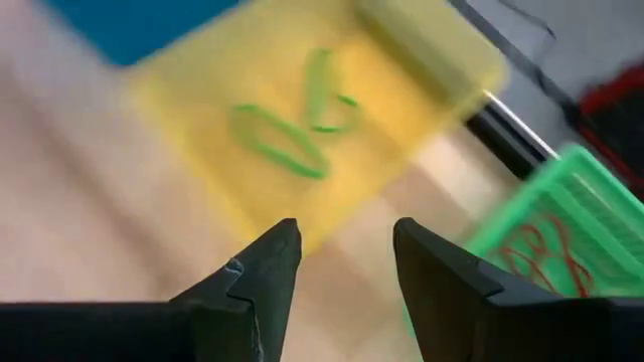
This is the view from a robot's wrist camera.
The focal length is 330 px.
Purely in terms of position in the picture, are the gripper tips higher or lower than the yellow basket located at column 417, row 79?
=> Lower.
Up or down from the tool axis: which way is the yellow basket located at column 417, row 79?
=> up
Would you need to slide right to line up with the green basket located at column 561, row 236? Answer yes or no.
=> Yes.
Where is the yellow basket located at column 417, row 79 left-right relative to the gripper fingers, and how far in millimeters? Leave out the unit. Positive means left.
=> -65
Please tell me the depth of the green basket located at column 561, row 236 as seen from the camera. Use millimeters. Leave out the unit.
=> 233
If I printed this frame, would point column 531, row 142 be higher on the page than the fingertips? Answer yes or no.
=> Yes.
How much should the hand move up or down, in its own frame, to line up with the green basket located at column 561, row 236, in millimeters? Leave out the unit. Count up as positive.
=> -65
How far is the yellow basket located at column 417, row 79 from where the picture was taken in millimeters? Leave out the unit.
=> 256
